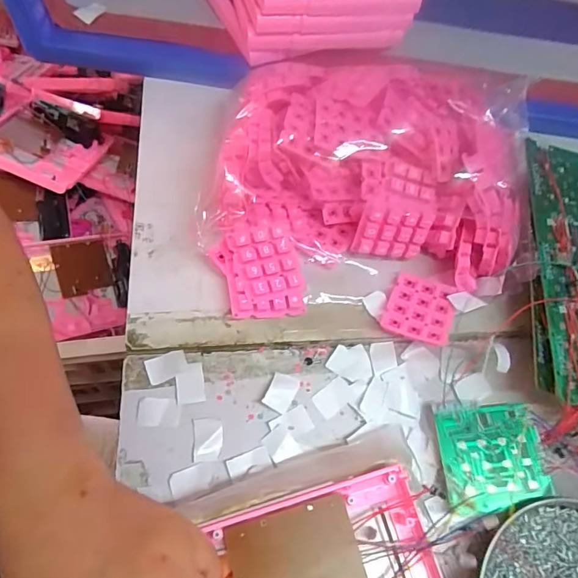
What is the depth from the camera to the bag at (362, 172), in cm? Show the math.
Edge pixels: (211, 177), (524, 179)
Real span parallel to the image plane ≈ 25.5 cm
Span in pixels = √((524 − 211)² + (179 − 177)²) = 313 px
Focal length ≈ 460 px
Depth = focal length × real span ÷ span in pixels = 460 × 25.5 ÷ 313 = 37.5 cm
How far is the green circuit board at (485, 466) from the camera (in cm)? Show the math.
Edge pixels: (481, 405), (501, 511)
Real span parallel to the image plane ≈ 7.6 cm
Span in pixels = √((501 − 481)² + (511 − 405)²) = 108 px
Depth = focal length × real span ÷ span in pixels = 460 × 7.6 ÷ 108 = 32.4 cm
